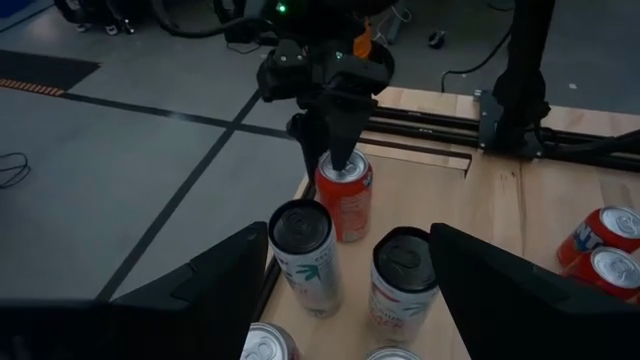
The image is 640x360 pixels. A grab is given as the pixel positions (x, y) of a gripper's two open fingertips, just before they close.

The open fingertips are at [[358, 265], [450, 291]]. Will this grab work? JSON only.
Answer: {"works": true}

